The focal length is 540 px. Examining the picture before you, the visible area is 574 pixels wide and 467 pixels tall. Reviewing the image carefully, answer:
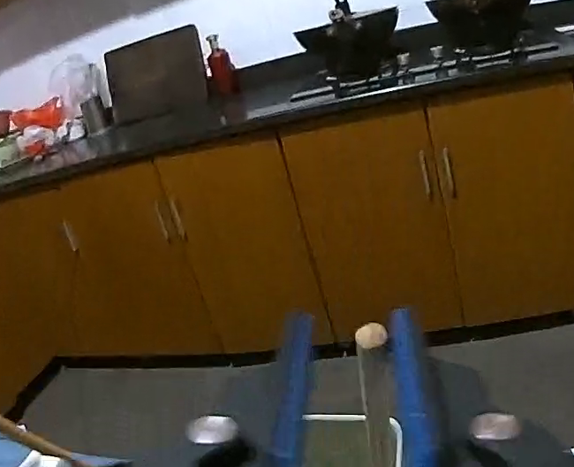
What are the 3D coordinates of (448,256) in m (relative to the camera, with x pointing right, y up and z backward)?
(0.429, -0.064, -1.418)

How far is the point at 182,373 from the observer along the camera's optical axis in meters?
1.826

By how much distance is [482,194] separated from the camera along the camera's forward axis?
132.0 centimetres

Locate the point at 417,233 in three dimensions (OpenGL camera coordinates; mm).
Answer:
(342, -3, -1412)

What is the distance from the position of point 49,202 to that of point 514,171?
1424 millimetres

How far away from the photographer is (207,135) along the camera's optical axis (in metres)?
1.454

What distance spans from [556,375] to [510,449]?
1.391m

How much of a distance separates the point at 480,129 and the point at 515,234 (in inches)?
11.88

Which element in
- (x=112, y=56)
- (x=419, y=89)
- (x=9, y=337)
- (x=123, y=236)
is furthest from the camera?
(x=112, y=56)

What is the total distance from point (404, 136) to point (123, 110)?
122.6 centimetres

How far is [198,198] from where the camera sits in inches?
60.42

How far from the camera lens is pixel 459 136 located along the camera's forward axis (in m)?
1.276

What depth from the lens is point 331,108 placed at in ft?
4.365

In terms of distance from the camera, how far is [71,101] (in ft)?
6.901

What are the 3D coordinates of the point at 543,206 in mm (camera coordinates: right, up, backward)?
(654, 62, -1289)

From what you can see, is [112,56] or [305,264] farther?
[112,56]

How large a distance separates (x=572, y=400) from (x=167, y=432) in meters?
1.120

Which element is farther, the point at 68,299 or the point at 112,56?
the point at 112,56

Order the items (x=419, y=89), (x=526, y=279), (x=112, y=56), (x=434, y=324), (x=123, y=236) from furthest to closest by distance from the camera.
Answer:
(x=112, y=56)
(x=123, y=236)
(x=434, y=324)
(x=526, y=279)
(x=419, y=89)

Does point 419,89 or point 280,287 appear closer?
point 419,89

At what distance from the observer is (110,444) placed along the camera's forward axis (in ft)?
5.027

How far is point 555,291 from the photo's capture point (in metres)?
1.384

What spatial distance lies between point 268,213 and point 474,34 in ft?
2.533
